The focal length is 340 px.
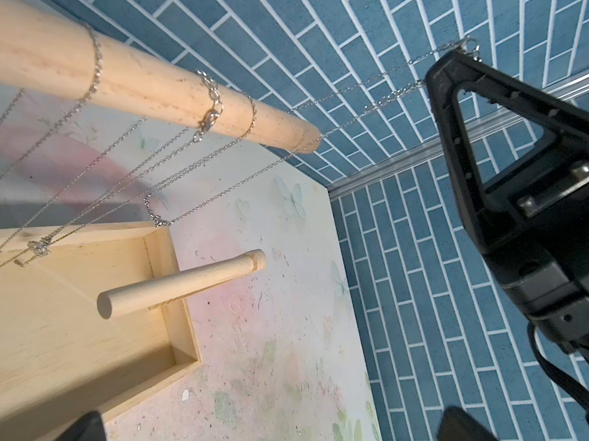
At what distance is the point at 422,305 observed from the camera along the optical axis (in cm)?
80.7

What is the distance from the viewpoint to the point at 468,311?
760 mm

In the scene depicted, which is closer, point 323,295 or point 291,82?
point 291,82

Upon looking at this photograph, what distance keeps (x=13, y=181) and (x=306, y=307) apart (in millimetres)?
485

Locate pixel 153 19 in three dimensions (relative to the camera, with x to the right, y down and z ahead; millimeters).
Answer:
(-182, -239, 423)

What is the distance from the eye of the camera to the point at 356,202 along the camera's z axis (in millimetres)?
930

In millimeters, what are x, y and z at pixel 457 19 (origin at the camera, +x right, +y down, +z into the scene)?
(242, -282, 528)

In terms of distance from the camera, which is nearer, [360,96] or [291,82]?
[291,82]

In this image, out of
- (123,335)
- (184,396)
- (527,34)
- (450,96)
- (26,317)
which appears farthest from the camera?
(527,34)

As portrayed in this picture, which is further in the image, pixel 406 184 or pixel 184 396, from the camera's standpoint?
pixel 406 184

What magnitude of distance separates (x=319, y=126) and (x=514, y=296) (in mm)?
599

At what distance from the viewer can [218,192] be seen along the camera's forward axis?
0.516m

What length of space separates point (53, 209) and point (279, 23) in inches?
14.33

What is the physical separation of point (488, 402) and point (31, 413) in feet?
2.558

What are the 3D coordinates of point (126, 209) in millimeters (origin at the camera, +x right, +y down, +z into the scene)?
(-188, -11, 367)

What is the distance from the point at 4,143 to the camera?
0.920 feet

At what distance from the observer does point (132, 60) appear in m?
0.094

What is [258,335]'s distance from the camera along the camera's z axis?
19.63 inches

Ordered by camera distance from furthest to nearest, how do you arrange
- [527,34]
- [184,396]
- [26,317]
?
[527,34] → [184,396] → [26,317]

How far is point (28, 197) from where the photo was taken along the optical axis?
0.283 metres

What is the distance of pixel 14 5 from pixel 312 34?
0.488m

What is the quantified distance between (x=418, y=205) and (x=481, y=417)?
0.436m

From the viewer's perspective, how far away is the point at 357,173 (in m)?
0.916
